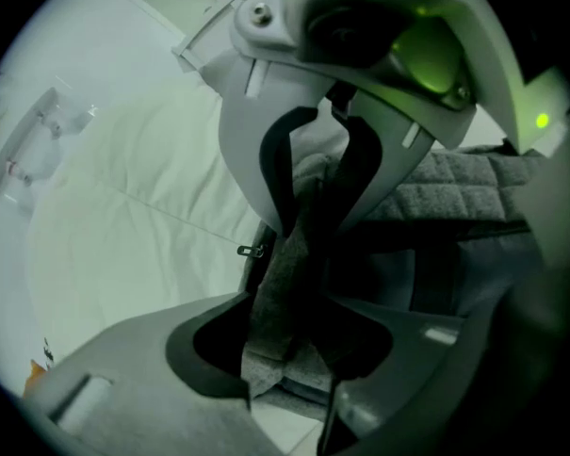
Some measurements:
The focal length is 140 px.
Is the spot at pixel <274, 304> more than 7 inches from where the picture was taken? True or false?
false
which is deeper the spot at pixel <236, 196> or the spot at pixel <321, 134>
the spot at pixel <321, 134>
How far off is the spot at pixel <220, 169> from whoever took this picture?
approximately 6.4 inches
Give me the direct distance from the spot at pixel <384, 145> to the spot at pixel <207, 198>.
approximately 7.0 inches
